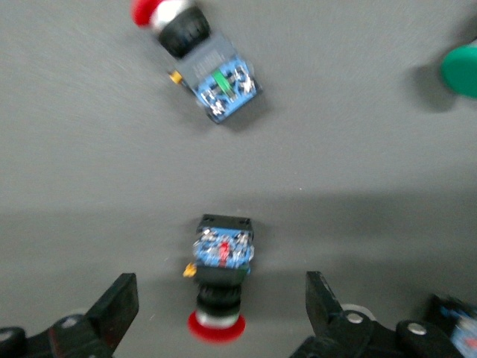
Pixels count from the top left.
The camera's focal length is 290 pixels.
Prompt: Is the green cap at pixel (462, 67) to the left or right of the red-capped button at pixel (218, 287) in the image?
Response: right

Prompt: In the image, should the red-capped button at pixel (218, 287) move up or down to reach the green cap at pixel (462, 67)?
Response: up

